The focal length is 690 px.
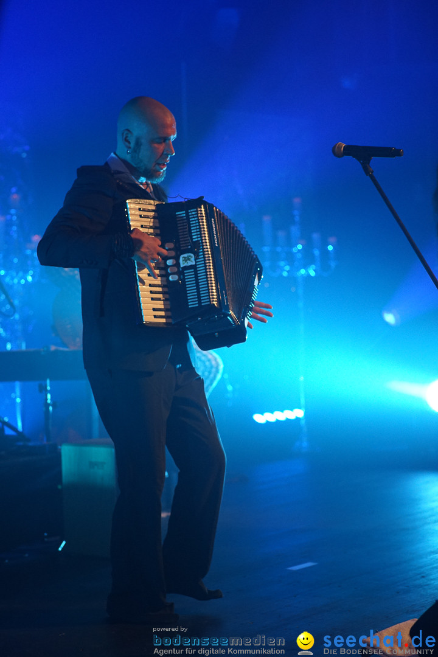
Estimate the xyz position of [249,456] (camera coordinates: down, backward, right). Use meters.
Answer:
(1.31, -7.03, 0.32)

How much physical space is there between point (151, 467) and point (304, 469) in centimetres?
393

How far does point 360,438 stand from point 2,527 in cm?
500

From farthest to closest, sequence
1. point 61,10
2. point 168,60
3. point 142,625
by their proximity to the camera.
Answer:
point 168,60, point 61,10, point 142,625

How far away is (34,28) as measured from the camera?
18.6 ft

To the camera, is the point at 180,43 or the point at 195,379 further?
the point at 180,43

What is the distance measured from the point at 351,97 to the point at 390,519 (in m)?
4.61

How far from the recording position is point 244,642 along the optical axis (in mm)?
2068

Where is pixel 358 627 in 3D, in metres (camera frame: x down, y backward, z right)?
(0.95, -2.17, 0.44)

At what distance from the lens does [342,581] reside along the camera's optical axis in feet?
8.89

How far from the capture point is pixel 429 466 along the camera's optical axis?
595 centimetres

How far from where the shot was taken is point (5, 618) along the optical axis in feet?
7.81

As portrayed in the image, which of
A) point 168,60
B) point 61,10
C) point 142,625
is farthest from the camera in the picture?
point 168,60

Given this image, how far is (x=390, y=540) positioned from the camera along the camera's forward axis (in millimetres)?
3363

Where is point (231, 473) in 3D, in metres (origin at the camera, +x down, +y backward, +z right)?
(1.23, -5.79, 0.11)

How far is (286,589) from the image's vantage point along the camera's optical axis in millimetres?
2627

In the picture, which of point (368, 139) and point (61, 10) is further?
point (368, 139)

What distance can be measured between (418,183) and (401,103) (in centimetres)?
87

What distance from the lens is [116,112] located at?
690 centimetres

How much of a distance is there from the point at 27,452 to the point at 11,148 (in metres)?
4.41

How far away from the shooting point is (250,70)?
6828 millimetres

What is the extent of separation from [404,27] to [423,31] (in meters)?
0.20

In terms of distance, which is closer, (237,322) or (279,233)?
(237,322)
